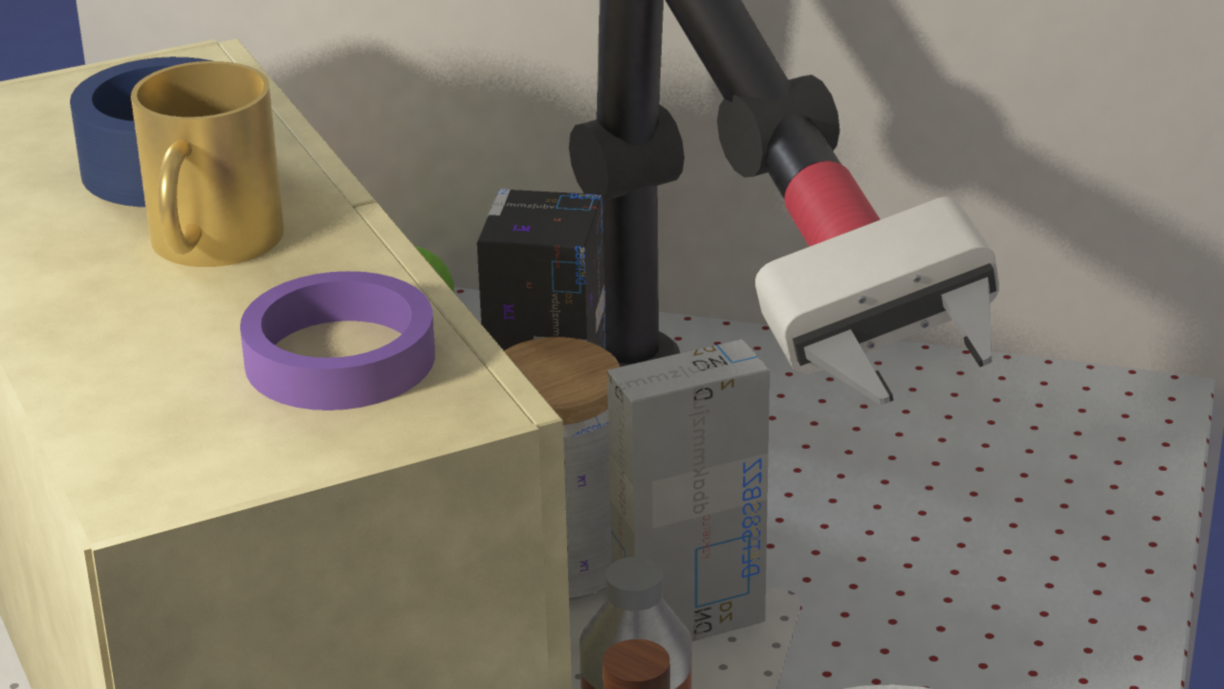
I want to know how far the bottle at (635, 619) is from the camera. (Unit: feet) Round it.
About 4 ft.
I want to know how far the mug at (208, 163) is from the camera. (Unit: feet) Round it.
About 4 ft.
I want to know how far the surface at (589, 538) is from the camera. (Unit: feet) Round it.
About 5 ft.
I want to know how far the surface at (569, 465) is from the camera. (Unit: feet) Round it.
About 5 ft.
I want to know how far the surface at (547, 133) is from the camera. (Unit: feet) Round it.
About 6 ft.
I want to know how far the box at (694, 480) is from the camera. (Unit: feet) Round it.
About 5 ft.
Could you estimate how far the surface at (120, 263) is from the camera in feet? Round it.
About 4 ft.
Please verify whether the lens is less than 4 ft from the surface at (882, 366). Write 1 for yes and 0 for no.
0
